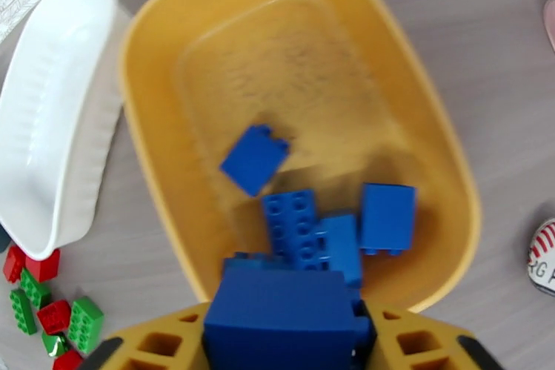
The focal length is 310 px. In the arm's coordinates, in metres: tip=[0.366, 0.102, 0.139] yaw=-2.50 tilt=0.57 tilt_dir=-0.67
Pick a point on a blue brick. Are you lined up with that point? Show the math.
Blue brick: at (280, 316)
Spot straight below the gripper: (301, 317)
Error right in the picture ~ -0.001 m
Error up in the picture ~ 0.012 m
Picture right, in the arm's axes = (cos(yaw), sin(yaw)) = (cos(-2.50), sin(-2.50)) = (-0.801, -0.598)
Picture up, in the arm's axes = (-sin(yaw), cos(yaw)) = (0.598, -0.801)
Move = error right * picture right + error up * picture up = -0.001 * (-0.801, -0.598) + 0.012 * (0.598, -0.801) = (0.008, -0.009) m
New position = tip + move = (0.366, 0.102) + (0.008, -0.009) = (0.374, 0.093) m
Distance to move = sqrt(0.008**2 + (-0.009)**2) = 0.012 m
Lined up (within 0.02 m)? 0.012 < 0.02, so yes
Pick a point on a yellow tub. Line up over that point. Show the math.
Yellow tub: at (159, 45)
Spot straight below the gripper: (301, 317)
Error right in the picture ~ -0.114 m
Error up in the picture ~ 0.143 m
Picture right, in the arm's axes = (cos(yaw), sin(yaw)) = (cos(-2.50), sin(-2.50)) = (-0.801, -0.598)
Picture up, in the arm's axes = (-sin(yaw), cos(yaw)) = (0.598, -0.801)
Move = error right * picture right + error up * picture up = -0.114 * (-0.801, -0.598) + 0.143 * (0.598, -0.801) = (0.177, -0.046) m
New position = tip + move = (0.366, 0.102) + (0.177, -0.046) = (0.543, 0.056) m
Distance to move = sqrt(0.177**2 + (-0.046)**2) = 0.183 m
Lined up before the move (within 0.02 m)? 0.183 >= 0.02, so no
